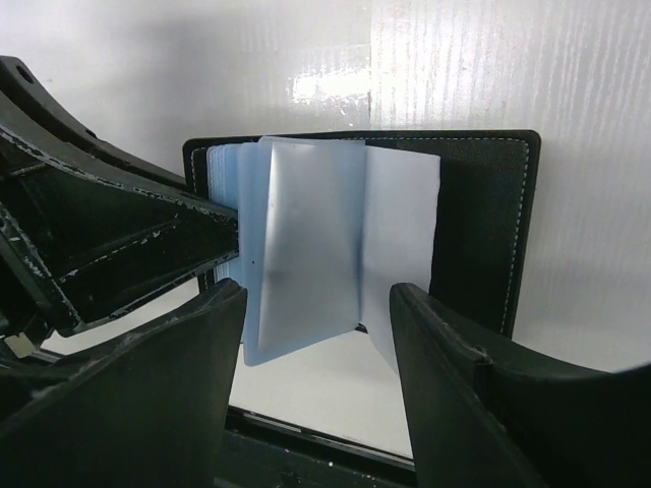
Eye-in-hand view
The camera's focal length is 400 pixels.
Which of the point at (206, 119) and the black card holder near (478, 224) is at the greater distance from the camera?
The point at (206, 119)
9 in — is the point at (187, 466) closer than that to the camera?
Yes
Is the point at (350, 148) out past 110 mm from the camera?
Yes
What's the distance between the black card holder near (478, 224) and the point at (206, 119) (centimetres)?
15.5 cm
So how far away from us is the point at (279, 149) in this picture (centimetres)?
15.6 cm
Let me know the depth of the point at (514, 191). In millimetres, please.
154 mm
